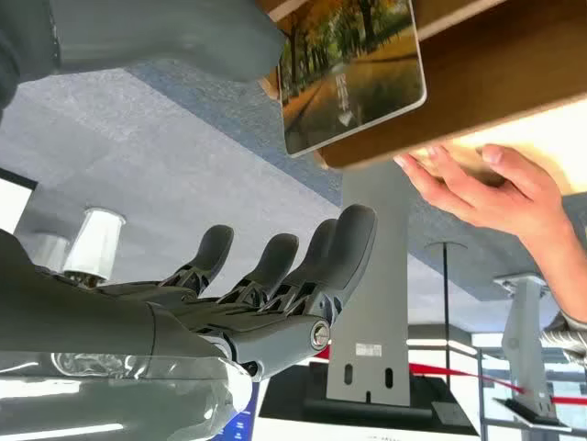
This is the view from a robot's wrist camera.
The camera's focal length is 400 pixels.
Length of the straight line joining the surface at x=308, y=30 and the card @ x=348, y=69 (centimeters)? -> 2.4
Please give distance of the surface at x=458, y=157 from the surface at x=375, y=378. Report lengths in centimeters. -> 76.1
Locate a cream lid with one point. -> no cream lid in this image
